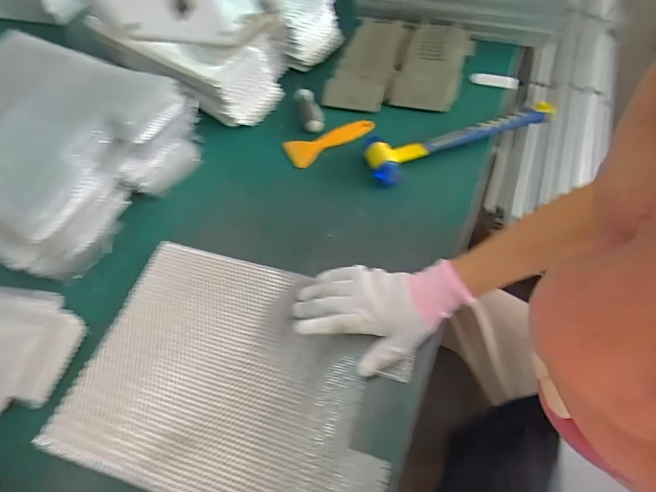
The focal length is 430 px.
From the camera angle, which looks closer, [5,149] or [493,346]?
[5,149]

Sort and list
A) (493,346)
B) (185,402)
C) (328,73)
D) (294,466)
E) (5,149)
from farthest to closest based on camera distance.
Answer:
(328,73) > (493,346) > (5,149) > (185,402) > (294,466)

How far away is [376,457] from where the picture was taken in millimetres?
393

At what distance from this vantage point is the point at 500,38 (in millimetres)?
707

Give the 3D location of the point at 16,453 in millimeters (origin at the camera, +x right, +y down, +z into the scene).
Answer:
(-308, 205, 423)

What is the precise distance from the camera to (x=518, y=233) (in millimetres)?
422

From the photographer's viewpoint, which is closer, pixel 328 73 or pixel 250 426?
pixel 250 426

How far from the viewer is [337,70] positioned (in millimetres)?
663

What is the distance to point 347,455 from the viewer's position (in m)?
0.396

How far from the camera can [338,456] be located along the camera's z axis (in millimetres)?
397

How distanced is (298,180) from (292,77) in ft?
0.709

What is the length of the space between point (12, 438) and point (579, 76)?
40.93 inches

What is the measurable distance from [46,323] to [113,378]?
11.0 cm

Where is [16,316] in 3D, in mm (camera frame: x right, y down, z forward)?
(-362, 83, 496)

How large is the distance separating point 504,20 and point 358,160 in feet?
1.164

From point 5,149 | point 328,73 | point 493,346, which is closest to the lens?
point 5,149

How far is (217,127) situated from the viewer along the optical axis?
65.4 cm

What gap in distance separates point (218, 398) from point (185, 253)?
0.610 feet

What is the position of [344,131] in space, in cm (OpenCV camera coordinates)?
(2.5, -16.8, 62.3)

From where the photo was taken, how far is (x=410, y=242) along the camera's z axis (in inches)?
21.67

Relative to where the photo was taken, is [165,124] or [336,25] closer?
[165,124]

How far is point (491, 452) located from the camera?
530 millimetres

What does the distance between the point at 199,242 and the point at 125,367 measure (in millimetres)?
177
